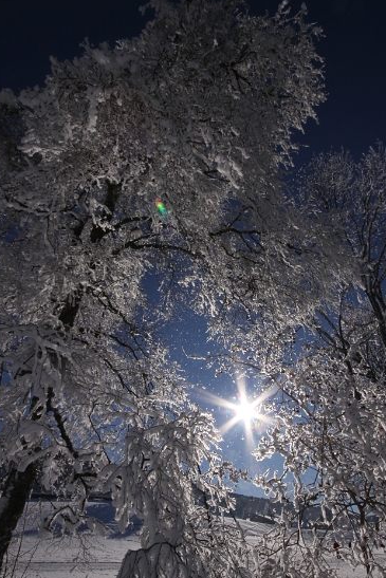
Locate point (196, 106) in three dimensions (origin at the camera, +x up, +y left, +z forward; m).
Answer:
(2.06, -0.04, 4.12)

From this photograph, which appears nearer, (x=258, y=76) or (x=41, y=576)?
(x=258, y=76)

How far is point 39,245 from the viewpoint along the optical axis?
4064 millimetres

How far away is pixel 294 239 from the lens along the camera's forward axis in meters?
4.85

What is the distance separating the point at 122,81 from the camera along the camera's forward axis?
349cm

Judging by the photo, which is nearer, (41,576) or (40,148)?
(40,148)

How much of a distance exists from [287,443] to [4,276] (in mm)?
3212

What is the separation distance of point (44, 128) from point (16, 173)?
31.8 inches

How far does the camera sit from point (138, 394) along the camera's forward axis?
472 centimetres

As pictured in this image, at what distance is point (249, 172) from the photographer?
428cm

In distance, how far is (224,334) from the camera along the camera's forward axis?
5.81 meters

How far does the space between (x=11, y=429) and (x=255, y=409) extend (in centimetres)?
237

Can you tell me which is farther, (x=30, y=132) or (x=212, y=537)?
(x=30, y=132)

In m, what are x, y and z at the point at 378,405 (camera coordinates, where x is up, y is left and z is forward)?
(-1.01, -1.60, 2.92)

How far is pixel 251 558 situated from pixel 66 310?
3270 millimetres

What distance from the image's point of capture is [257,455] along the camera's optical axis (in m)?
3.12

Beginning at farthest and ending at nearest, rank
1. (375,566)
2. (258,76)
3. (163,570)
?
1. (258,76)
2. (375,566)
3. (163,570)

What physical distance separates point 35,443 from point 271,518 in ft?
6.53

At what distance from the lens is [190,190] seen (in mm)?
4581

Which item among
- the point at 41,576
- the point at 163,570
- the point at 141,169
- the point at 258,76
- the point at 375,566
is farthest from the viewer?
the point at 41,576

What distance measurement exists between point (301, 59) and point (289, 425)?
16.0 feet

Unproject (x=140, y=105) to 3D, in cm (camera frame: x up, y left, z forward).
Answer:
(195, 56, 388)

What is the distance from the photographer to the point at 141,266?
6121 millimetres
